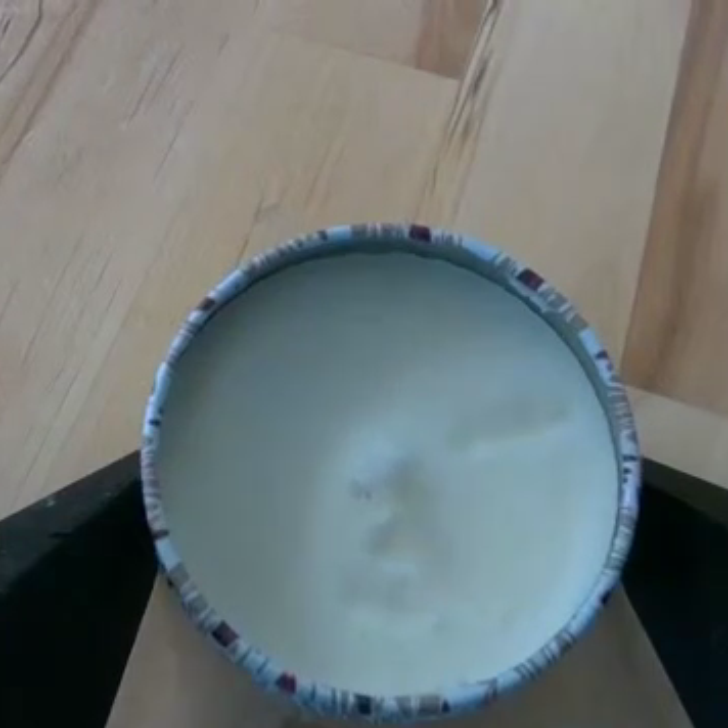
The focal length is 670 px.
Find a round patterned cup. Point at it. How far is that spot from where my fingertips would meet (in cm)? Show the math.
Where the fingertips would meet: at (382, 490), depth ≈ 11.0 cm
Round patterned cup: at (324, 698), depth ≈ 7.7 cm
Forward = object depth - fingertip depth = 7.7 - 11.0 = -3.3 cm
Right of the fingertips ≈ -1.0 cm
Down from the fingertips ≈ 1.9 cm
Distance = √(forward² + right² + down²) = √((-3.3)² + (-1.0)² + 1.9²) = 3.9 cm
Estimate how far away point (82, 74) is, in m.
0.143
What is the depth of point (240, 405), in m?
0.089
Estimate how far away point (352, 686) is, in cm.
7.9
